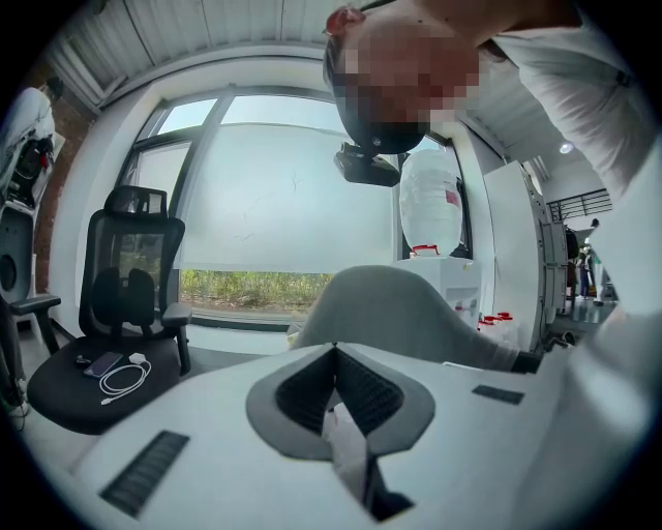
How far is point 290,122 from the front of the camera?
3.418 ft

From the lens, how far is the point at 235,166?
0.95 m

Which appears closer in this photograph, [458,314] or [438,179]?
[458,314]

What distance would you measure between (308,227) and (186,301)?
105.5 cm

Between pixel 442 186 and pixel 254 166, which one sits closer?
pixel 442 186

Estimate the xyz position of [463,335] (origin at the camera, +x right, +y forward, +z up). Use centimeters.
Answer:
(30.0, 26.9, -15.8)

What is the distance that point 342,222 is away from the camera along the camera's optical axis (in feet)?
3.59

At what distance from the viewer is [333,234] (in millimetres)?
1077

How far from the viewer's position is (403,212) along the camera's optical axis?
0.63 metres

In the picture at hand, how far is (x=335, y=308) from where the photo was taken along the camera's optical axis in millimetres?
272

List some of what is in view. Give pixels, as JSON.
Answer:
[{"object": "black chair", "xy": [124, 269]}]

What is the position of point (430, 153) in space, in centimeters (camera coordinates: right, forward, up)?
(41.9, 50.1, 46.9)

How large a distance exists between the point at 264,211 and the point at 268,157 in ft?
1.48

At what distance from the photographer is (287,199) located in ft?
3.35

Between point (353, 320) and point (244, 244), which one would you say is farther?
point (244, 244)

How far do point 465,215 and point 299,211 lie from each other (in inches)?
65.79

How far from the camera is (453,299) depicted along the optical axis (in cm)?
43.7

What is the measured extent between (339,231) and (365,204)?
31.0 cm
